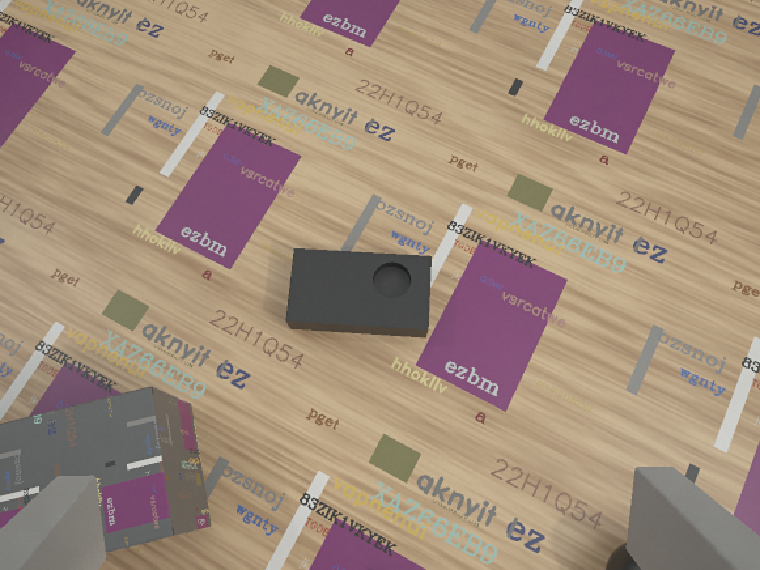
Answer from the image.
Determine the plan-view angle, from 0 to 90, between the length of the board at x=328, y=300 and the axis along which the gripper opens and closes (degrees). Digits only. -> 5
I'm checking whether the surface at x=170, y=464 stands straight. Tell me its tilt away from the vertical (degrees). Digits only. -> 0
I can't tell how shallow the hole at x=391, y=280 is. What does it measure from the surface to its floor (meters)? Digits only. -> 0.007
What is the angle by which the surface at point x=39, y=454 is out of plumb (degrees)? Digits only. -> 90
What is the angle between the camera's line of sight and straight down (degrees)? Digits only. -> 19
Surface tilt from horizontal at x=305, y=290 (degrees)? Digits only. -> 0
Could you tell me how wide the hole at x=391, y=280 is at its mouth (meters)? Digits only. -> 0.022
